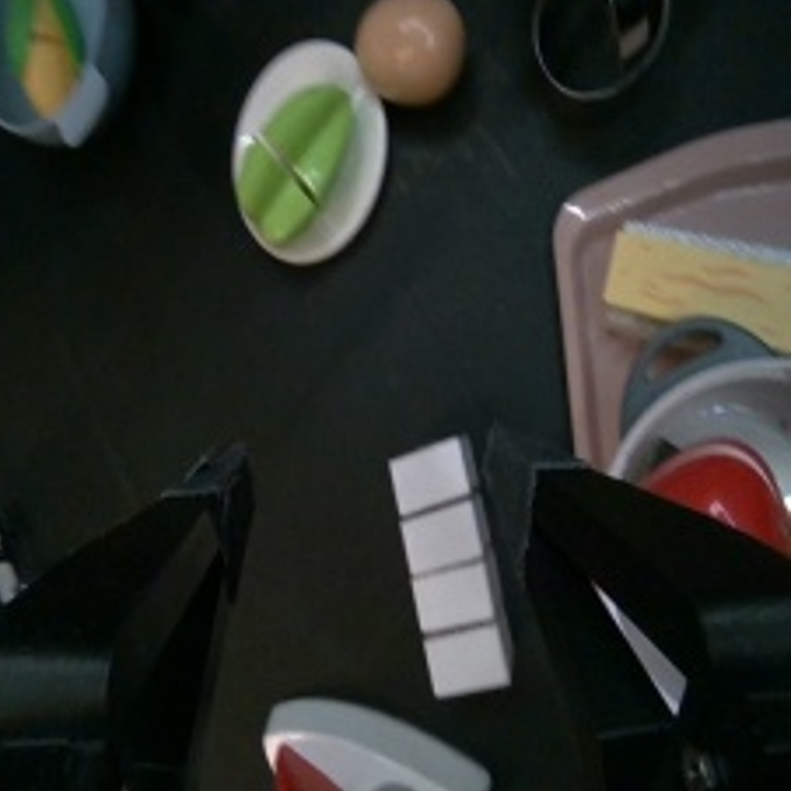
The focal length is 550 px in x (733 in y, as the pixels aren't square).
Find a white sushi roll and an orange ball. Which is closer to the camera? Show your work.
White sushi roll: at (456, 575), depth ≈ 27.2 cm
Orange ball: at (414, 43), depth ≈ 30.2 cm
Depths: 27.2 < 30.2
Closer to the camera: white sushi roll
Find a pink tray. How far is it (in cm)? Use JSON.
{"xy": [680, 204], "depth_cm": 27.5}
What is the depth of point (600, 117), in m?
0.290
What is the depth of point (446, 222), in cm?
31.9
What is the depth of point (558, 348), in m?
0.292
